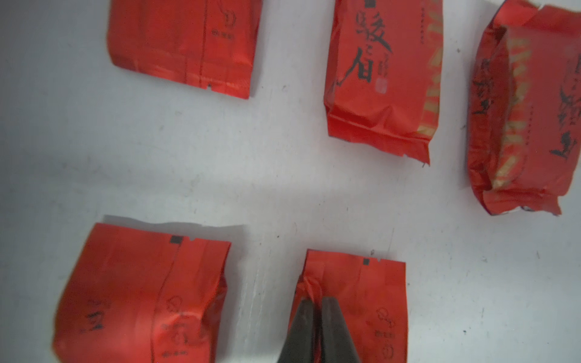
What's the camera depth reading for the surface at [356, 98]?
About 3.5 inches
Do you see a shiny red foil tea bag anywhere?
Yep
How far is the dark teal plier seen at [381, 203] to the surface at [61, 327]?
Not in the image
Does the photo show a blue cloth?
Nope
